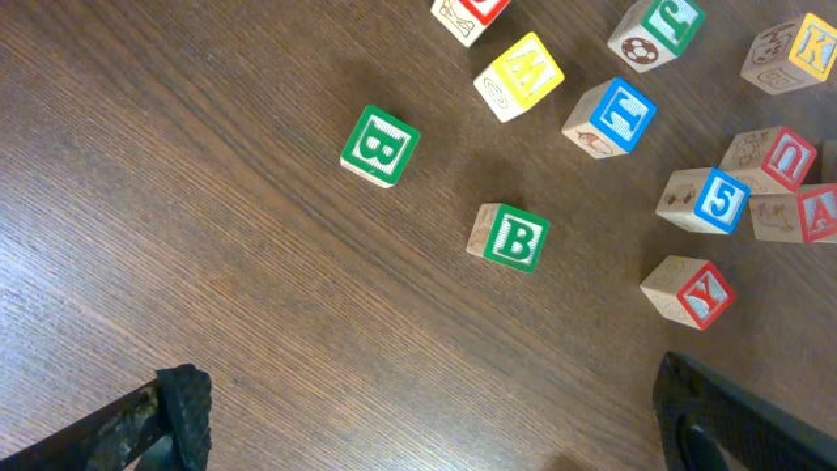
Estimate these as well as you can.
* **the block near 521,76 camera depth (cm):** 21.5
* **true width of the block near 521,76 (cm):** 3.9
